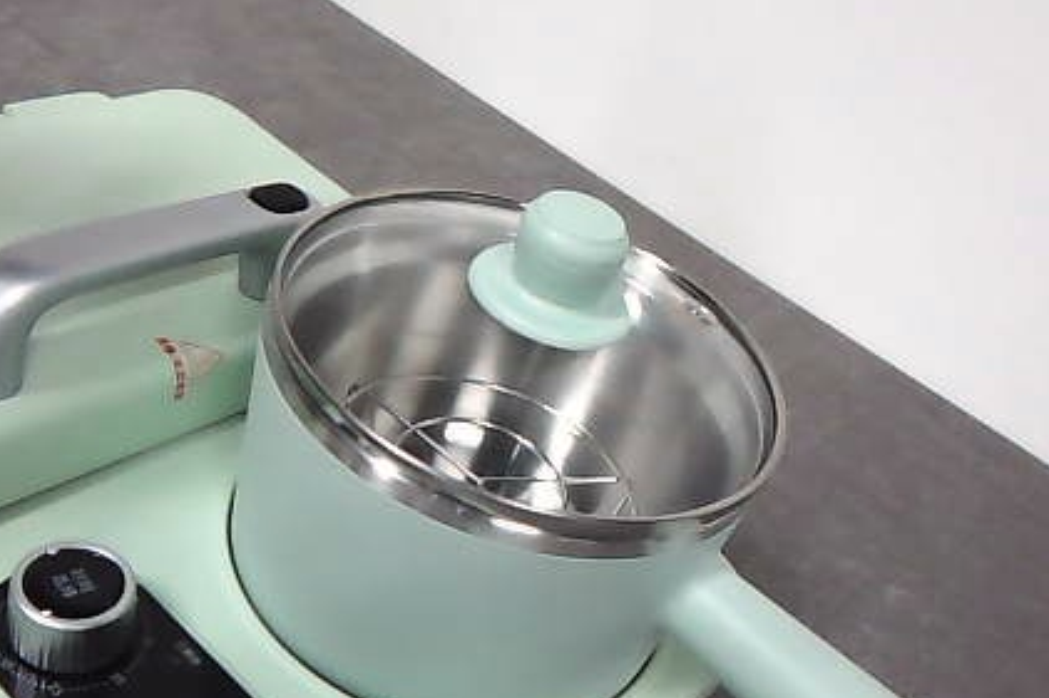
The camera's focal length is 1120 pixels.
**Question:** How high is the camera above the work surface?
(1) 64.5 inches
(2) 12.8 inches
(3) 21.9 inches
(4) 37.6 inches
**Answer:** 2

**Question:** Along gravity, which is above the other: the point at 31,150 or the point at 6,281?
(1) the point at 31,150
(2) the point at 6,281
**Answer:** 2

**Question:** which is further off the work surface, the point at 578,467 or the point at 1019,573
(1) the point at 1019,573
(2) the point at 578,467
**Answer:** 2

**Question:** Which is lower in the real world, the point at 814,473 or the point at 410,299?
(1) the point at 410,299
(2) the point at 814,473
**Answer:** 2

